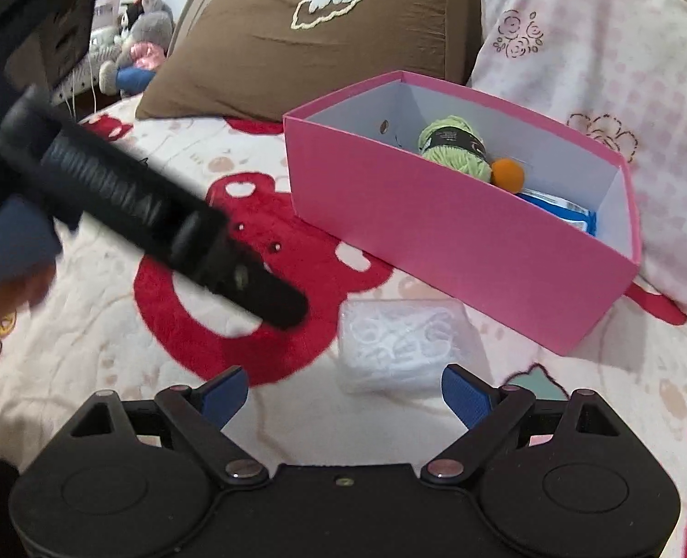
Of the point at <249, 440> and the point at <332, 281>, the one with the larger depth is the point at <332, 281>.
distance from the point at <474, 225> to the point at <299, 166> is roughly 5.5 in
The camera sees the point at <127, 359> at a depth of 7.6 in.
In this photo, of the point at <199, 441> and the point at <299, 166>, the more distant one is the point at <299, 166>.
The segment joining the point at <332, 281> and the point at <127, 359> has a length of 6.2 in.
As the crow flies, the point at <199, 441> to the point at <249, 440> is 4.7 in.
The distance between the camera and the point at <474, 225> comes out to 7.4 in.
